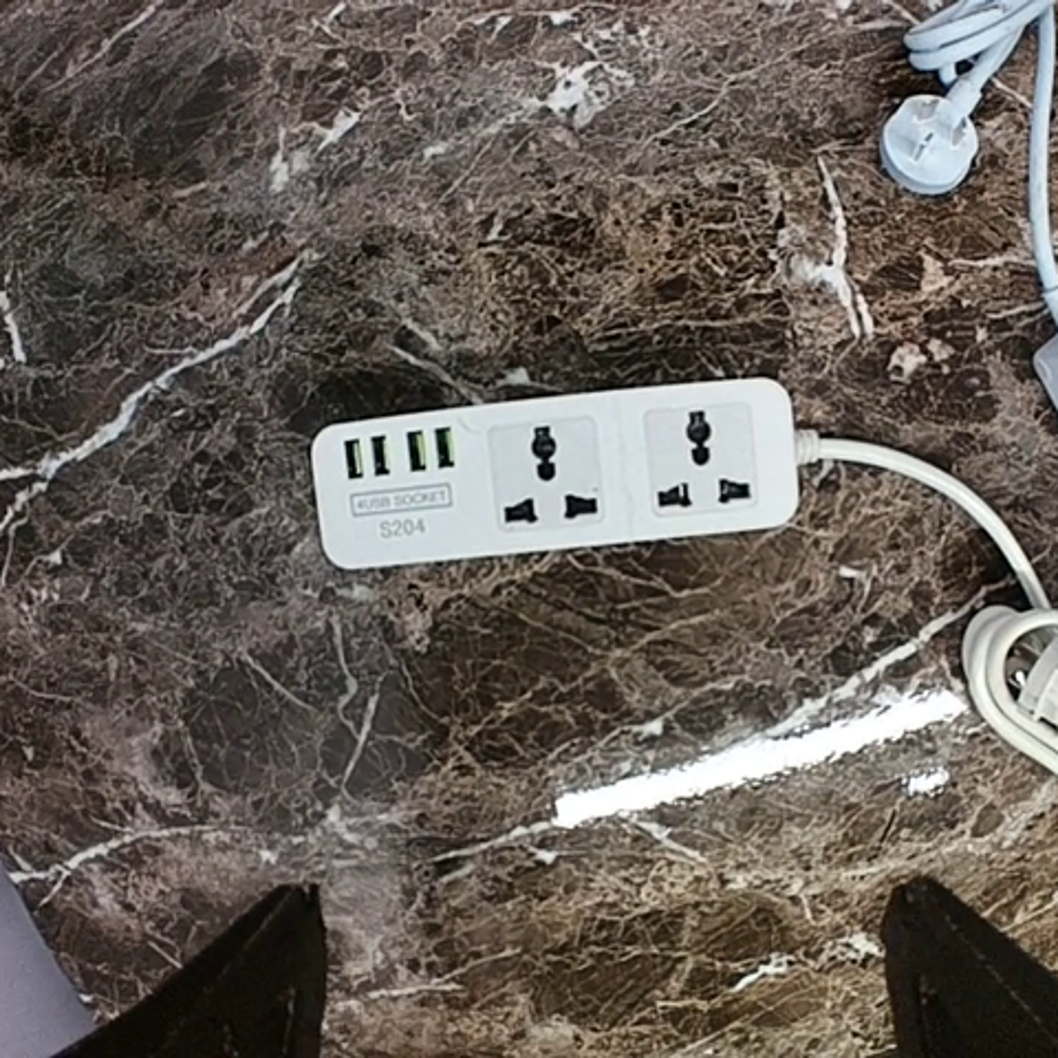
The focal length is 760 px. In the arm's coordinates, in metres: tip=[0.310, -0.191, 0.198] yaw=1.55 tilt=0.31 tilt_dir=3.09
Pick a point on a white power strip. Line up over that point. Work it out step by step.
White power strip: pixel (554, 468)
Going straight down, the gripper lands at: (604, 627)
Gap right in the image ≈ -0.015 m
Gap up in the image ≈ 0.059 m
Image right, in the arm's axes = (cos(yaw), sin(yaw)) = (cos(1.55), sin(1.55)) = (0.021, 1.000)
Image up, in the arm's axes = (-sin(yaw), cos(yaw)) = (-1.000, 0.021)
Move = gap right × image right + gap up × image up = -0.015 × (0.021, 1.000) + 0.059 × (-1.000, 0.021) = (-0.059, -0.014) m
Goal = tip + move = (0.310, -0.191) + (-0.059, -0.014) = (0.251, -0.205) m
Length of the move = √((-0.059)² + (-0.014)²) = 0.061 m
Lined up before moving (within 0.02 m)? 0.061 ≥ 0.02, so no
